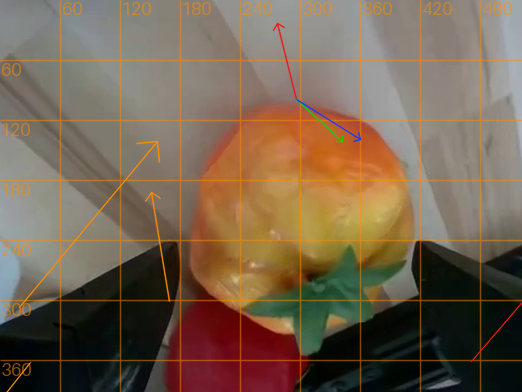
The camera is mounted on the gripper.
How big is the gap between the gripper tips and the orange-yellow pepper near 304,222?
0.5 inches
